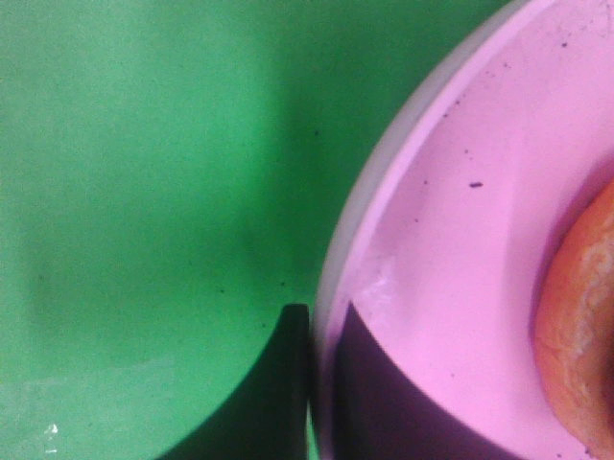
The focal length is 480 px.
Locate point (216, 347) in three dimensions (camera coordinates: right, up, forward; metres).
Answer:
(-0.027, -0.041, 0.144)

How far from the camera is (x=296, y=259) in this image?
0.144 meters

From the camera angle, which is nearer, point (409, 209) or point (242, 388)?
point (242, 388)

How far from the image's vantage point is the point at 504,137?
0.122 meters

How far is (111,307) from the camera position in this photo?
134 mm

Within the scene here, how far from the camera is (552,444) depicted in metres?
0.149

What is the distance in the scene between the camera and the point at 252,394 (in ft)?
0.248

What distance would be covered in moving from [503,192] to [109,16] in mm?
108

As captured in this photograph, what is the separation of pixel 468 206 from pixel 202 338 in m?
0.085

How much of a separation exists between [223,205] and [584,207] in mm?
102

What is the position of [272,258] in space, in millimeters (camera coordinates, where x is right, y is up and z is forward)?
(-10, -14, 142)

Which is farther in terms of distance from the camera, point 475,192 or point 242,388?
point 475,192

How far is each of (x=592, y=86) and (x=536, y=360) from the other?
7.8cm

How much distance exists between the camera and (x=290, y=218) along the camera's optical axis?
140 millimetres

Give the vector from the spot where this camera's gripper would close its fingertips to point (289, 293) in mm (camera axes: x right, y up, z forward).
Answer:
(-6, 6, 25)

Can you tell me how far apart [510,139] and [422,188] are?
0.027 m

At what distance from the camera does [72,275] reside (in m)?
0.129

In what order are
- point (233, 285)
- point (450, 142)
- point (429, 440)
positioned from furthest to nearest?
point (233, 285), point (450, 142), point (429, 440)

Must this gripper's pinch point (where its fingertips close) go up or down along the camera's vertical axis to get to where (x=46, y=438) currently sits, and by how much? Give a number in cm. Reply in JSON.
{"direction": "down", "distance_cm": 3.4}

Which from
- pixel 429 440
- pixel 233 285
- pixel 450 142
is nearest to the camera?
pixel 429 440

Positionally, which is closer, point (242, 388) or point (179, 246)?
point (242, 388)

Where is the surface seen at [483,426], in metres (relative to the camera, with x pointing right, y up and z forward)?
(0.050, -0.062, 0.139)

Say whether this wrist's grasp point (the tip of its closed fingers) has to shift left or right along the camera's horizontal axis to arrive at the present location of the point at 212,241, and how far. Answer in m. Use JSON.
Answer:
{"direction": "left", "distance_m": 0.027}

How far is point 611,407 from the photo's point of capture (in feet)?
0.439

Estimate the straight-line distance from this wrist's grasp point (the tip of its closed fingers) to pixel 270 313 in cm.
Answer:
2.8

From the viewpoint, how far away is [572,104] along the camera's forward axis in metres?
0.125
